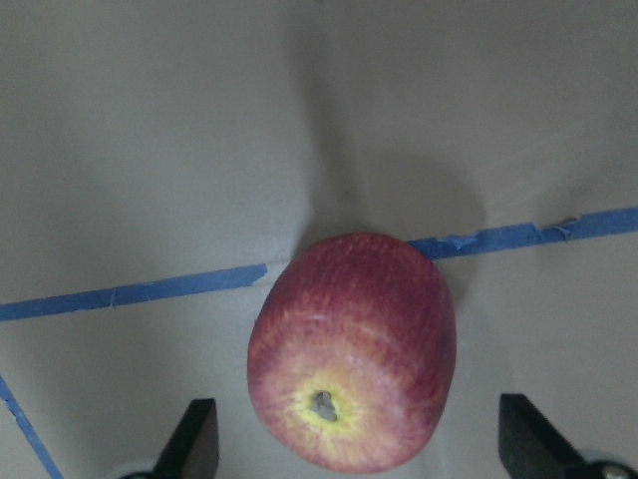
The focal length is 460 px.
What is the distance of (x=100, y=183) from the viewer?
20.1cm

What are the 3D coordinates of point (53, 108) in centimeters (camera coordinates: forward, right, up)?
(19.1, -11.1, 5.4)

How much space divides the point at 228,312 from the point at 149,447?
0.12m

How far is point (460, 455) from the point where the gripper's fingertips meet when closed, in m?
0.10

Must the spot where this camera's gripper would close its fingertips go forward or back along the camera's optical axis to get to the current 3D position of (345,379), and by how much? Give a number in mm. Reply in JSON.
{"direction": "back", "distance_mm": 19}

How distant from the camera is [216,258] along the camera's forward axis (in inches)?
8.13

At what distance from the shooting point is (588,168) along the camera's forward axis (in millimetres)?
163

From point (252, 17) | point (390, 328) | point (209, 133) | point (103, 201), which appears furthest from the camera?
point (103, 201)

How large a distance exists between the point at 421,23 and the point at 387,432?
13.2 centimetres

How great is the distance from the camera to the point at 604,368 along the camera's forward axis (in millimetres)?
194

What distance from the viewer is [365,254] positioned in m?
0.17

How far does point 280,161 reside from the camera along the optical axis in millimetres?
183

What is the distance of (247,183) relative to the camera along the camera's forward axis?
0.620ft

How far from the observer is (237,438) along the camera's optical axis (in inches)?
9.88

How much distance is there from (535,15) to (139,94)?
0.475ft

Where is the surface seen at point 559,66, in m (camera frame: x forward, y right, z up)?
(0.152, 0.079, 0.057)

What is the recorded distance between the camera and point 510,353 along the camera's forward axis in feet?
0.66

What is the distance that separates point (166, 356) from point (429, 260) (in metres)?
0.14

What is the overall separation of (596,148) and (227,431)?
8.59 inches

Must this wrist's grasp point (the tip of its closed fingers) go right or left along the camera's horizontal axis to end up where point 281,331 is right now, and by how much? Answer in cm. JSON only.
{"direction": "left", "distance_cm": 2.4}

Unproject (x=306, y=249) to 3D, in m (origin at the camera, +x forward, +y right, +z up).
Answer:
(0.183, -0.006, -0.004)

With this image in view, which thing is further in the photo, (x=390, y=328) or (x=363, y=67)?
(x=363, y=67)

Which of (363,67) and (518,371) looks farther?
(518,371)

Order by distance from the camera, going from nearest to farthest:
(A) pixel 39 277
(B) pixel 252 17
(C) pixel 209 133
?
(B) pixel 252 17 < (C) pixel 209 133 < (A) pixel 39 277

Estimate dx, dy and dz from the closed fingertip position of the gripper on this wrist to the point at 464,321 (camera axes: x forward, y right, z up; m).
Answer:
(0.037, 0.049, 0.023)

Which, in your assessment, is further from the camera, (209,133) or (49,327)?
(49,327)

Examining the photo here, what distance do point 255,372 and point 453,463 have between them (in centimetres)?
13.5
